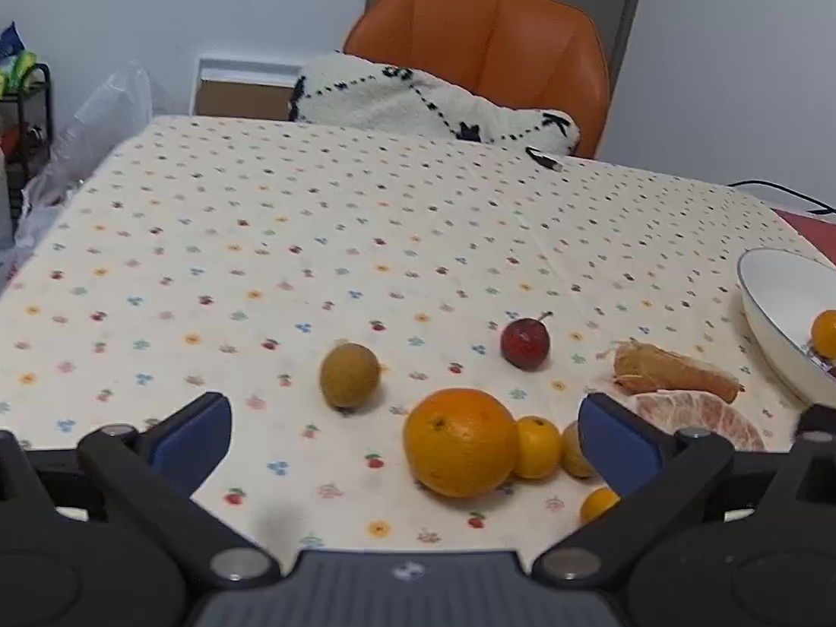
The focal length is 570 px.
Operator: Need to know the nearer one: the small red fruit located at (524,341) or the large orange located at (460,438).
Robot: the large orange
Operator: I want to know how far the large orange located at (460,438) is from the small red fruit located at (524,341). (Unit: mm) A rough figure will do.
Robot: 98 millimeters
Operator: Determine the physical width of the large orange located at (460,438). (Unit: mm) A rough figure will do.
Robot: 42 millimeters
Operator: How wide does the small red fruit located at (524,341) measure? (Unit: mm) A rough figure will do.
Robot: 25 millimeters
